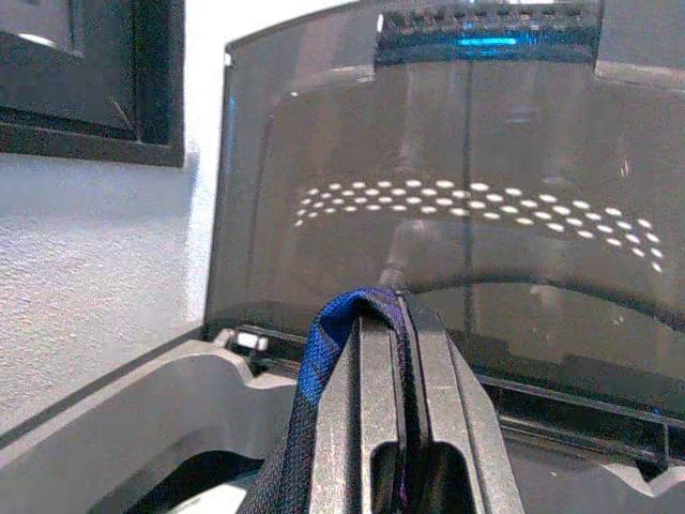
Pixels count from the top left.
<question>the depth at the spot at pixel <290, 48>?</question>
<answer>34.7 cm</answer>
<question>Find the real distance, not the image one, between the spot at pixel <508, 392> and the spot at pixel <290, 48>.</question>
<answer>30.8 cm</answer>
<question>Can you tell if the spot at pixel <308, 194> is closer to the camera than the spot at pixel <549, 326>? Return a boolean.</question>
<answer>false</answer>
